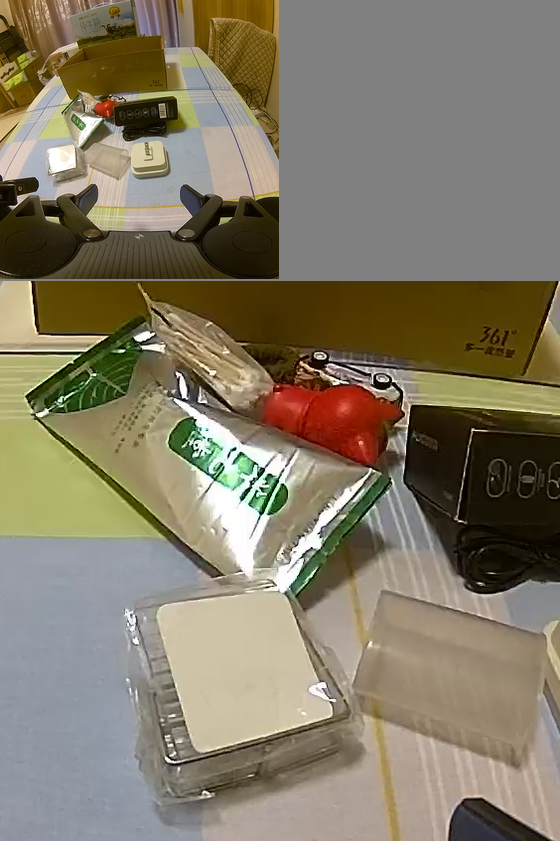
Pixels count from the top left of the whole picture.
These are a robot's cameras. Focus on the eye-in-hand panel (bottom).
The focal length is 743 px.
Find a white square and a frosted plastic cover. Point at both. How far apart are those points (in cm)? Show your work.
White square: pixel (245, 686), depth: about 25.0 cm
Frosted plastic cover: pixel (449, 671), depth: about 28.6 cm
Difference across the image: about 8.4 cm
Depth difference = 28.6 - 25.0 = 3.6 cm
Distance = sqrt(difference across the image^2 + depth difference^2) = sqrt(8.4^2 + 3.6^2) = 9.1 cm
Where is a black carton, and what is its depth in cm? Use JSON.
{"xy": [558, 478], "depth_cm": 30.5}
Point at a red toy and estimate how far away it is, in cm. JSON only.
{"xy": [330, 418], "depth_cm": 35.2}
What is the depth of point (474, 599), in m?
0.330
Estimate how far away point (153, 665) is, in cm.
24.7
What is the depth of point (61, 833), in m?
0.247
